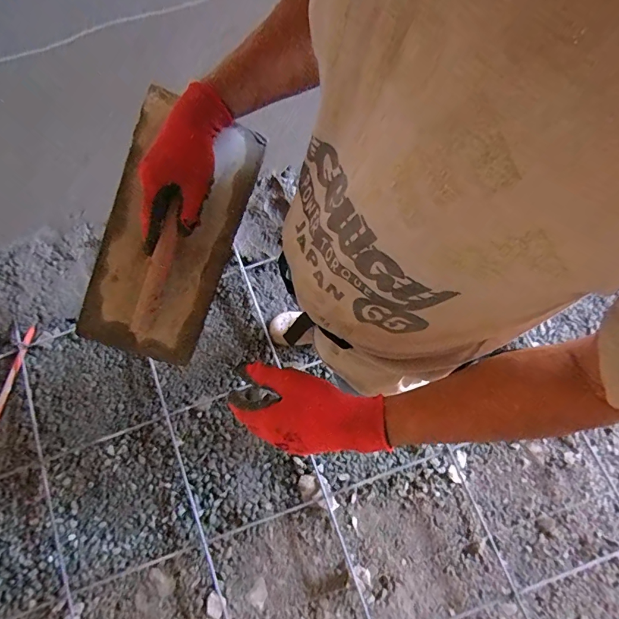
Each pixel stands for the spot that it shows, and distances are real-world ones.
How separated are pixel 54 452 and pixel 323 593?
37.12 inches

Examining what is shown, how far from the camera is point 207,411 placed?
49.97 inches

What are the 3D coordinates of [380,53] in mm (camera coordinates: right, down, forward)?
(39, -142, 231)

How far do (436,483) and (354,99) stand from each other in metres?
1.252

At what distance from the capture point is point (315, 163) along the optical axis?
0.363 m

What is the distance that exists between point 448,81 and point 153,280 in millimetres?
389

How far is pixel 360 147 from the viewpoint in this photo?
0.928ft

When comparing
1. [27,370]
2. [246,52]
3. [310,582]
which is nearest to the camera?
[246,52]

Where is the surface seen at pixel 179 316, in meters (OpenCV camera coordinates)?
(-0.173, 0.009, 0.517)

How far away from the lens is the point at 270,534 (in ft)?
3.843

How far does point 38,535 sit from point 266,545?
69.7 cm

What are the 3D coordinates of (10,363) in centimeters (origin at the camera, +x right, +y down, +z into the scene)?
(-102.5, 18.6, 128.9)

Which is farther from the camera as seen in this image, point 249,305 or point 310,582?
point 249,305

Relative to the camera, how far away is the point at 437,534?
119.9 centimetres

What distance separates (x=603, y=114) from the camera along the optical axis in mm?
154

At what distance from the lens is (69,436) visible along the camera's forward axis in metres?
1.223

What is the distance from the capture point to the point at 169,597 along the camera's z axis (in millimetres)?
1105

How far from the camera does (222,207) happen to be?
0.526 m

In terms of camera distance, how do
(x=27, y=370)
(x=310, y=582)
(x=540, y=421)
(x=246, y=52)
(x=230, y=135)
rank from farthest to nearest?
(x=27, y=370)
(x=310, y=582)
(x=230, y=135)
(x=246, y=52)
(x=540, y=421)

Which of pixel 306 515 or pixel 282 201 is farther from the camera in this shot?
pixel 282 201

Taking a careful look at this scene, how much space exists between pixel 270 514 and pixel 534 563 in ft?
2.610

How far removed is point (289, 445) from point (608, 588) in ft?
4.447

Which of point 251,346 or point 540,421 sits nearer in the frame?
point 540,421
